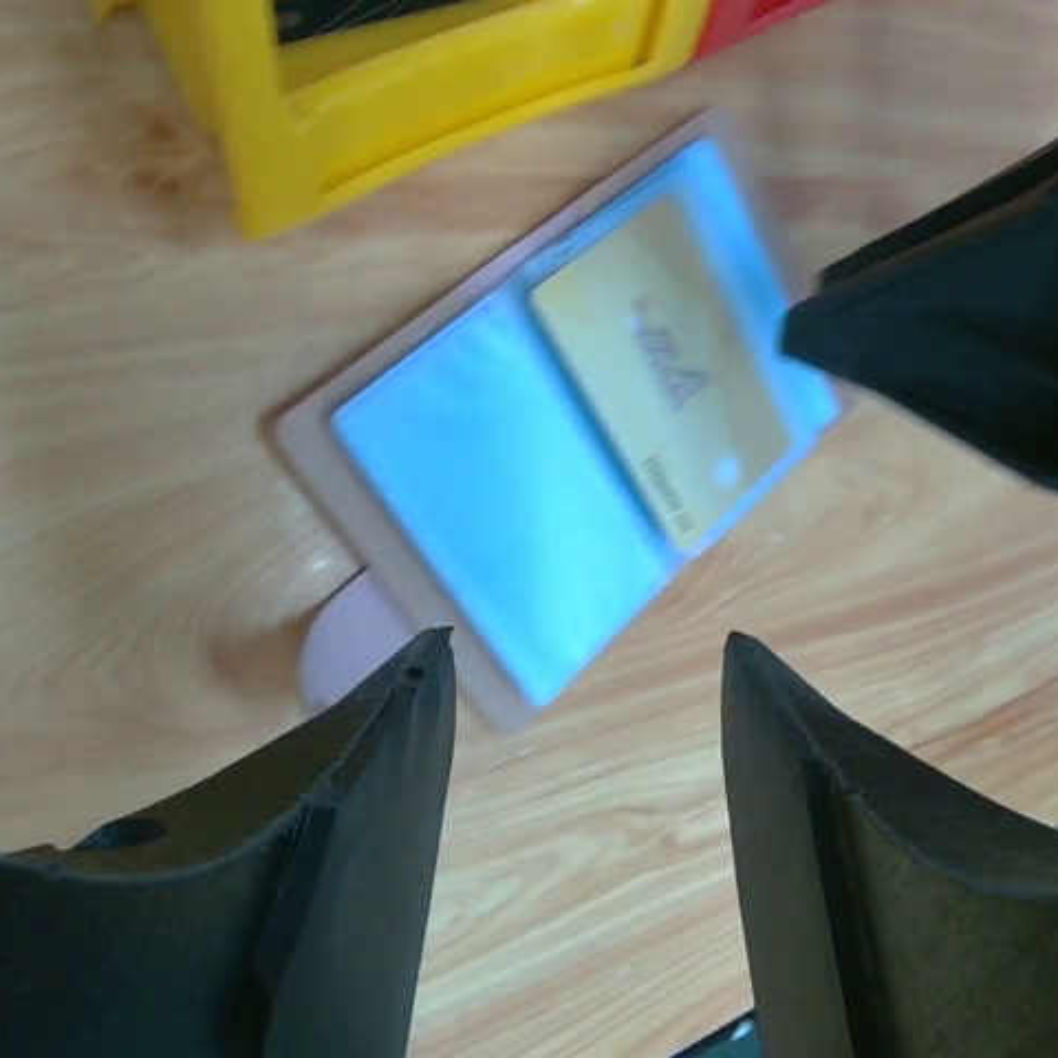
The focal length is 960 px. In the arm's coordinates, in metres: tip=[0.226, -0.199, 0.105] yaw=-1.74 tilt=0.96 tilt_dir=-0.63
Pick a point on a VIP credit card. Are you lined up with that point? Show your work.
VIP credit card: pixel (633, 307)
Spot straight below the gripper: (367, 583)
Offset right in the picture ~ 0.071 m
Offset up in the picture ~ 0.073 m
Picture right, in the arm's axes = (cos(yaw), sin(yaw)) = (cos(-1.74), sin(-1.74)) = (-0.168, -0.986)
Picture up, in the arm's axes = (-sin(yaw), cos(yaw)) = (0.986, -0.168)
Move = offset right * picture right + offset up * picture up = 0.071 * (-0.168, -0.986) + 0.073 * (0.986, -0.168) = (0.060, -0.082) m
Target = tip + move = (0.226, -0.199) + (0.060, -0.082) = (0.286, -0.281) m
Length of the move = sqrt(0.060**2 + (-0.082)**2) = 0.102 m
Lined up (within 0.02 m)? 0.102 >= 0.02, so no
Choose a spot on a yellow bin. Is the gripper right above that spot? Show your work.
Yellow bin: pixel (333, 111)
Spot straight below the gripper: (367, 583)
Offset right in the picture ~ -0.023 m
Offset up in the picture ~ 0.093 m
Picture right, in the arm's axes = (cos(yaw), sin(yaw)) = (cos(-1.74), sin(-1.74)) = (-0.168, -0.986)
Picture up, in the arm's axes = (-sin(yaw), cos(yaw)) = (0.986, -0.168)
Move = offset right * picture right + offset up * picture up = -0.023 * (-0.168, -0.986) + 0.093 * (0.986, -0.168) = (0.096, 0.007) m
Target = tip + move = (0.226, -0.199) + (0.096, 0.007) = (0.322, -0.192) m
Length of the move = sqrt(0.096**2 + 0.007**2) = 0.096 m
Lined up (within 0.02 m)? 0.096 >= 0.02, so no
